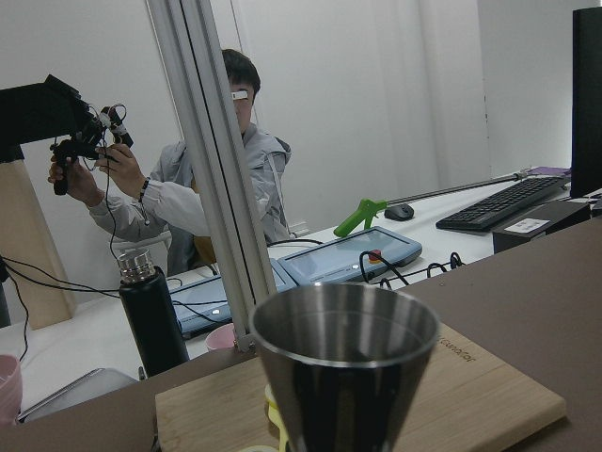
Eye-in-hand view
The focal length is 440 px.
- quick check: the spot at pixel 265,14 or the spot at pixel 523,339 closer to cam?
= spot at pixel 523,339
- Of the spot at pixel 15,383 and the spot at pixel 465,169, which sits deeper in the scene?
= spot at pixel 465,169
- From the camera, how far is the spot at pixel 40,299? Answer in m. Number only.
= 1.03
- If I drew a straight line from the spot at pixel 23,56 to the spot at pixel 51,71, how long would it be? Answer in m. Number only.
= 0.12
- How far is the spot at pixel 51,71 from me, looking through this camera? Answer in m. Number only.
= 2.09
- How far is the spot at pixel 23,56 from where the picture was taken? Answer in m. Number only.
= 2.04
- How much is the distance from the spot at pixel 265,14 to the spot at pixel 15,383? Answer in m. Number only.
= 2.22
